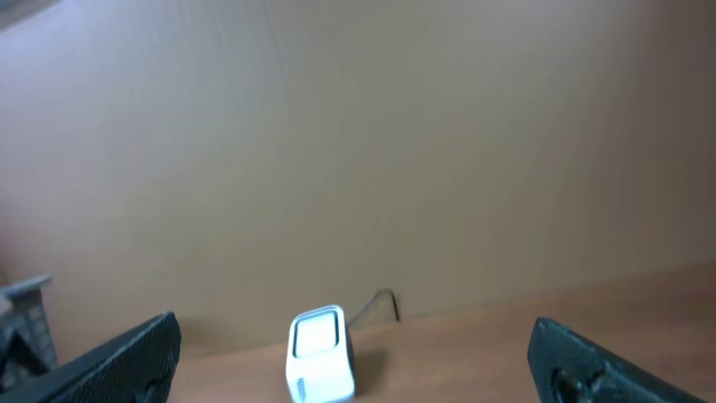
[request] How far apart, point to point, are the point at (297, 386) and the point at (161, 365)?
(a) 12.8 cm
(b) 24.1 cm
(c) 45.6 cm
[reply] c
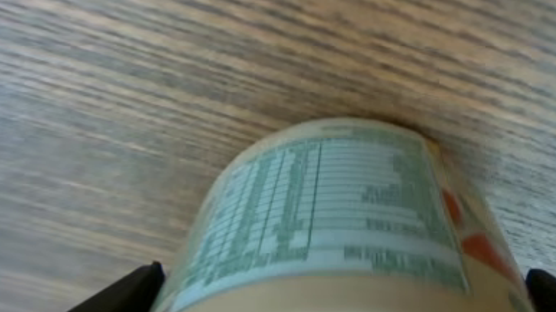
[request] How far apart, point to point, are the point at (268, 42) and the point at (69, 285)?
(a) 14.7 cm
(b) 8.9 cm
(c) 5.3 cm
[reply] b
